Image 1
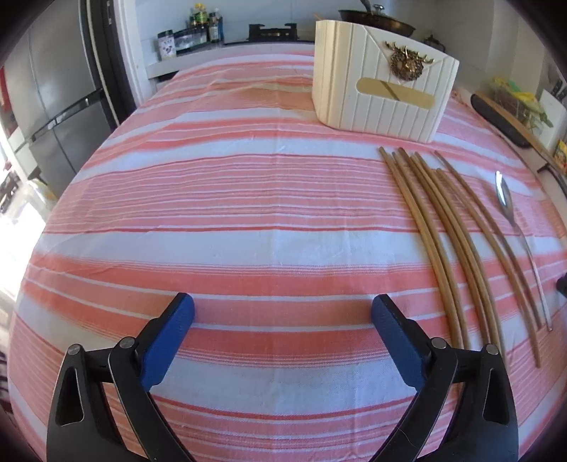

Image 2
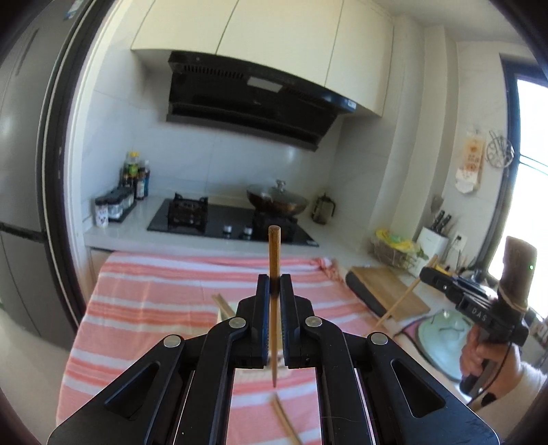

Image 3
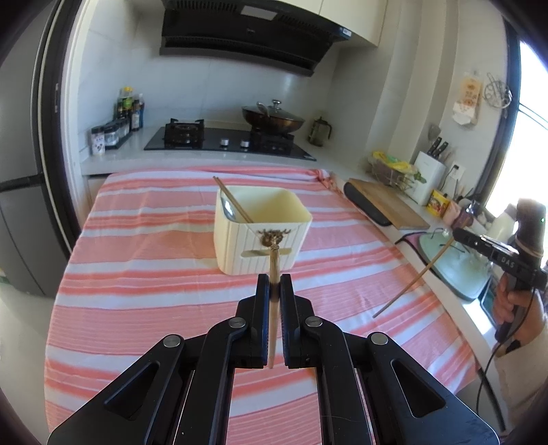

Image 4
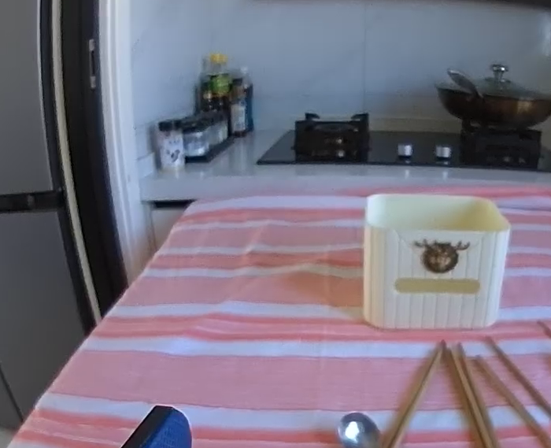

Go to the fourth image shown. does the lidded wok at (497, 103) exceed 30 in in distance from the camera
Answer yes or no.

Yes.

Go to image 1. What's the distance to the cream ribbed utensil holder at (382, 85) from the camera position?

About 6.6 in from the camera.

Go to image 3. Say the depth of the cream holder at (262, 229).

Around 13.4 in.

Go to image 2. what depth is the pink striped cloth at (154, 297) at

That's 19.2 in.

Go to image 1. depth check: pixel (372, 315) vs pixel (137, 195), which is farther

Pixel (137, 195) is further away.

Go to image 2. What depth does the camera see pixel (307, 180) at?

Its depth is about 53.7 in.

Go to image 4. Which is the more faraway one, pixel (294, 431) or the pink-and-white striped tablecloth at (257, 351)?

Looks like the pink-and-white striped tablecloth at (257, 351).

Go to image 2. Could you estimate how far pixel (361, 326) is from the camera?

About 22.4 in from the camera.

